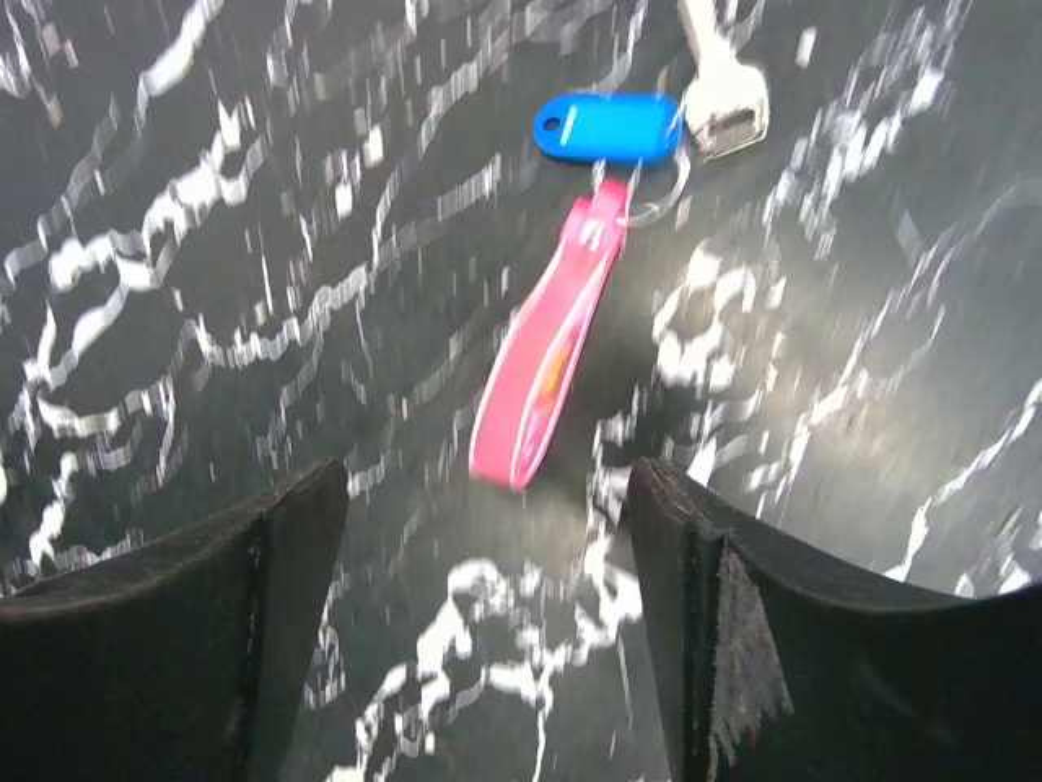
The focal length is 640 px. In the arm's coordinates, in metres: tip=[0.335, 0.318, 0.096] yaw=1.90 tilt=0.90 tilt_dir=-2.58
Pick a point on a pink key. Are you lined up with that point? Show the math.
Pink key: pixel (529, 382)
Going straight down, the gripper lands at: (545, 445)
Offset right in the image: about -0.004 m
Offset up in the image: about 0.020 m
Image right, in the arm's axes = (cos(yaw), sin(yaw)) = (cos(1.90), sin(1.90)) = (-0.323, 0.946)
Image up, in the arm's axes = (-sin(yaw), cos(yaw)) = (-0.946, -0.323)
Move = offset right * image right + offset up * image up = -0.004 * (-0.323, 0.946) + 0.020 * (-0.946, -0.323) = (-0.018, -0.010) m
Goal = tip + move = (0.335, 0.318) + (-0.018, -0.010) = (0.317, 0.308) m
Length of the move = sqrt((-0.018)^2 + (-0.010)^2) = 0.021 m
Lined up (within 0.02 m)? 0.021 >= 0.02, so no
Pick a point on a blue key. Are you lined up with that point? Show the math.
Blue key: pixel (580, 129)
Going straight down, the gripper lands at: (545, 445)
Offset right in the image: about 0.011 m
Offset up in the image: about 0.102 m
Image right, in the arm's axes = (cos(yaw), sin(yaw)) = (cos(1.90), sin(1.90)) = (-0.323, 0.946)
Image up, in the arm's axes = (-sin(yaw), cos(yaw)) = (-0.946, -0.323)
Move = offset right * image right + offset up * image up = 0.011 * (-0.323, 0.946) + 0.102 * (-0.946, -0.323) = (-0.100, -0.023) m
Goal = tip + move = (0.335, 0.318) + (-0.100, -0.023) = (0.235, 0.295) m
Length of the move = sqrt((-0.100)^2 + (-0.023)^2) = 0.103 m
Lined up (within 0.02 m)? 0.103 >= 0.02, so no
